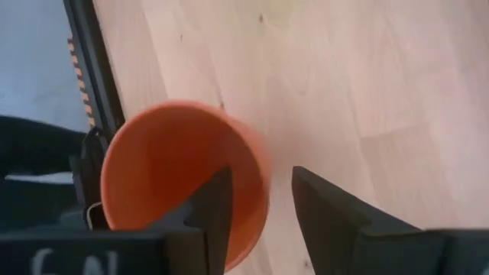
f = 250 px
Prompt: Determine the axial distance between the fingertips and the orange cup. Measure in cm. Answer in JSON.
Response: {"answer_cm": 3.1}

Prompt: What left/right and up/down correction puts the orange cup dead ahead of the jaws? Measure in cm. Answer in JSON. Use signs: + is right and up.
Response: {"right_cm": -4.4, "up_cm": 0.6}

